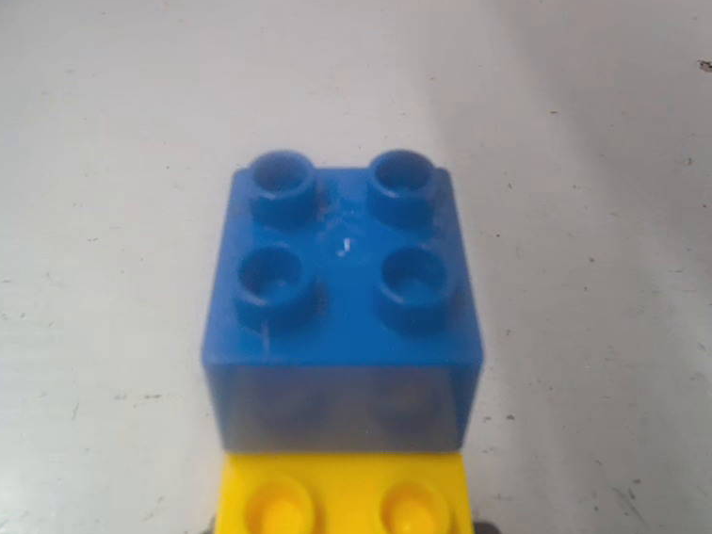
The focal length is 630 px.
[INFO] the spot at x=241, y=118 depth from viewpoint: 20.8 cm
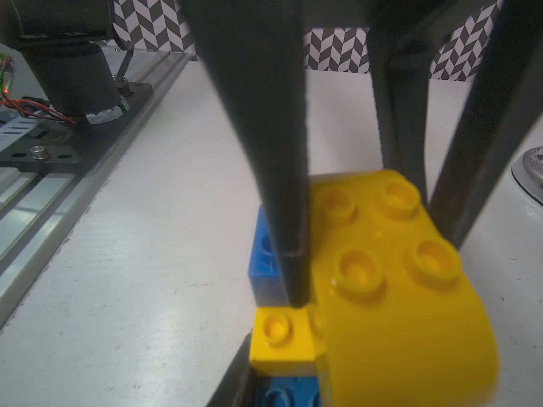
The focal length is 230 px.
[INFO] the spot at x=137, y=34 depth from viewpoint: 44.8 cm
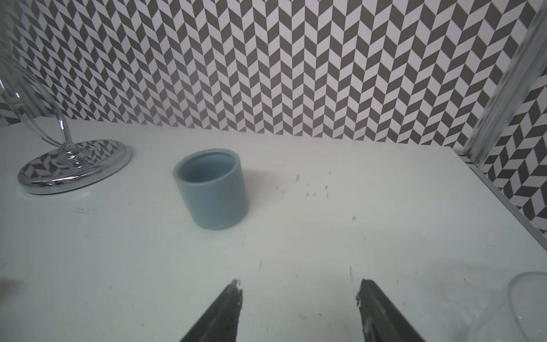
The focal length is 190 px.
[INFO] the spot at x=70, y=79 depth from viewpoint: 54.4 cm
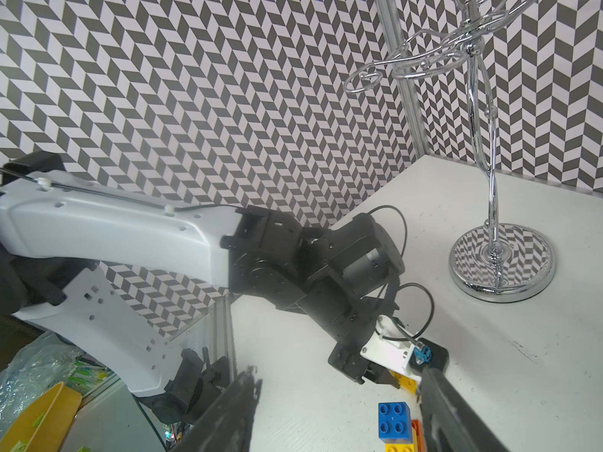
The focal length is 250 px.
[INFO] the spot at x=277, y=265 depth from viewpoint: 21.5 cm
